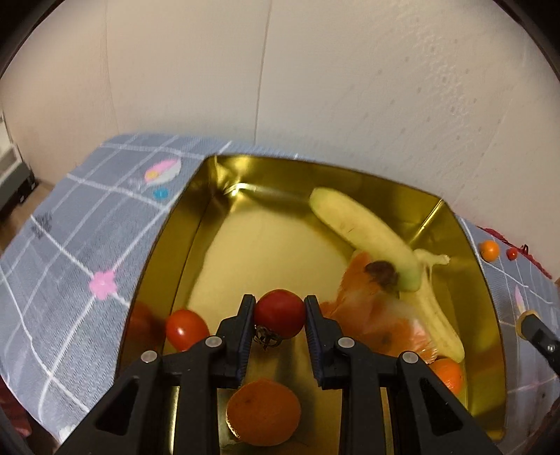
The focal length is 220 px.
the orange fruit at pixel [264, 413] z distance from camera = 8.3 centimetres
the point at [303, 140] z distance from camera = 32.3 centimetres
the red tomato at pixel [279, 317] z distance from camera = 10.4 centimetres
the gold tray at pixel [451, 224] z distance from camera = 18.5 centimetres
